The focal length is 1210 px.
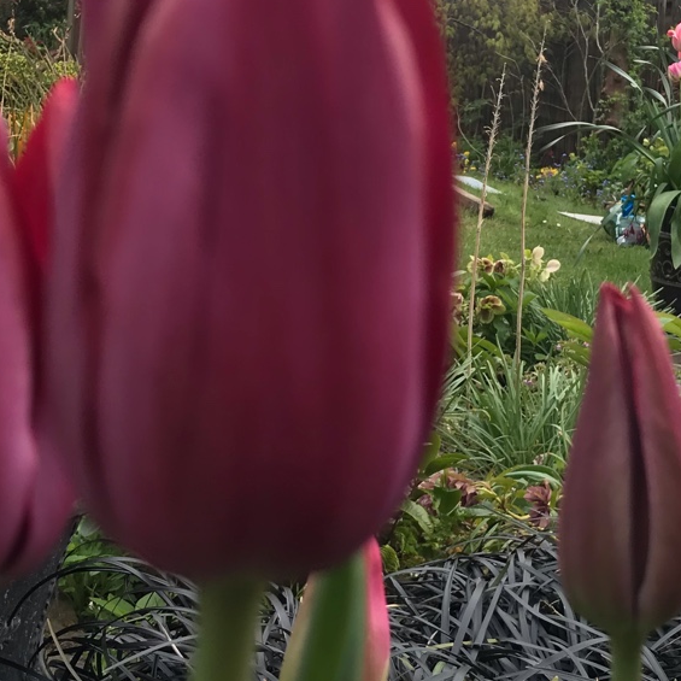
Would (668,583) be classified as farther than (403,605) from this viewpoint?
No

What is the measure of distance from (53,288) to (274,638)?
1.87 metres

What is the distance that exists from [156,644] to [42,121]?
1.86m

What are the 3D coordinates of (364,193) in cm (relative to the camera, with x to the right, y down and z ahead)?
(0, -3, 21)

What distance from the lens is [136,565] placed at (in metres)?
2.36

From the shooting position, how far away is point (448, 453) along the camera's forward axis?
3284mm

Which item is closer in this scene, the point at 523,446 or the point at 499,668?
the point at 499,668

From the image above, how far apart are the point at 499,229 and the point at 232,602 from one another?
9.17 metres

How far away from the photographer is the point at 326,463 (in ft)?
0.70

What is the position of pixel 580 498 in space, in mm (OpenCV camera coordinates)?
(80, 53, 398)

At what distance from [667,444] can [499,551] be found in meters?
2.38

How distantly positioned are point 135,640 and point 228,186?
2070mm

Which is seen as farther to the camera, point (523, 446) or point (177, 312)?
point (523, 446)

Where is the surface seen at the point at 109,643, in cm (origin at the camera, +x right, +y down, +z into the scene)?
(-40, 52, 213)

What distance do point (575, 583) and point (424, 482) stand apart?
267 centimetres

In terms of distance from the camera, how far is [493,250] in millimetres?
7900

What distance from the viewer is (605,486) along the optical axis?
0.39m

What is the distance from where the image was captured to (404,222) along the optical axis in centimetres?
22

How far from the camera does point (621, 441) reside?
15.8 inches

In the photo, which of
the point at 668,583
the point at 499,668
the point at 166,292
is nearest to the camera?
the point at 166,292

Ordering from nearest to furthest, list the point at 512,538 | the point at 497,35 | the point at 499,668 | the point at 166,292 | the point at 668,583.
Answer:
the point at 166,292 < the point at 668,583 < the point at 499,668 < the point at 512,538 < the point at 497,35

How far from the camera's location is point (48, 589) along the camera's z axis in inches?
79.5

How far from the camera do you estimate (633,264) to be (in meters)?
7.75
